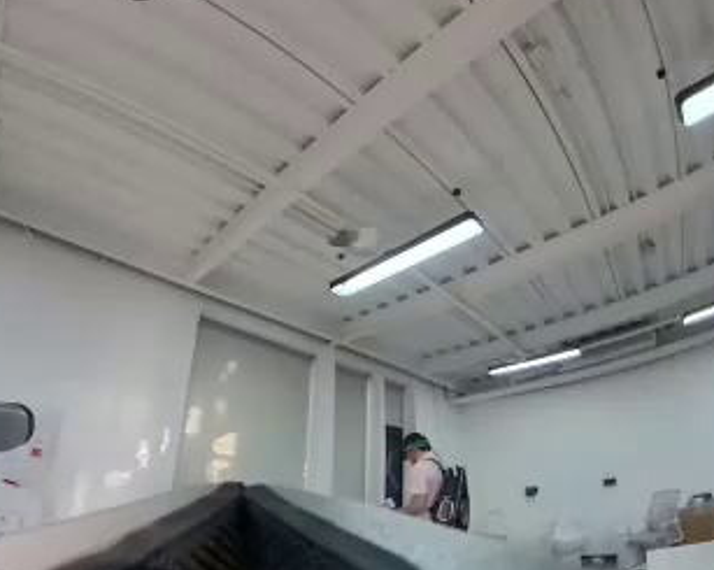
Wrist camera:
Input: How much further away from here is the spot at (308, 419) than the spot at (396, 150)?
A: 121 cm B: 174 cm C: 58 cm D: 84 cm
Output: B
